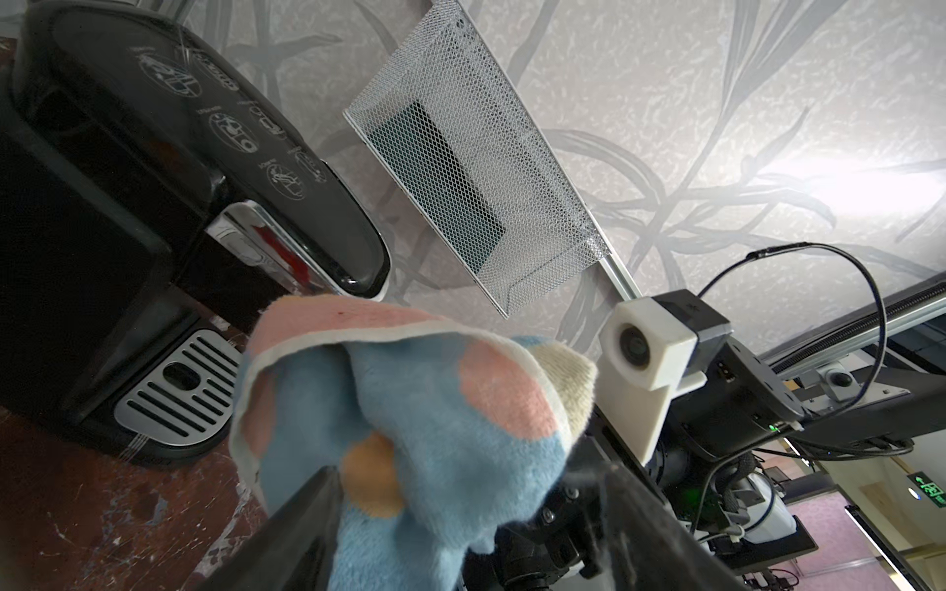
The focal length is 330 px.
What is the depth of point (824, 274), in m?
0.554
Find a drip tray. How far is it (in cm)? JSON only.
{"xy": [175, 407], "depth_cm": 27.5}
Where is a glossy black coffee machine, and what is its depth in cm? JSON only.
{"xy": [179, 212], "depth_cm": 16.6}
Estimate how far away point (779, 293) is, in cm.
57.5
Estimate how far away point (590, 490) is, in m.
0.163
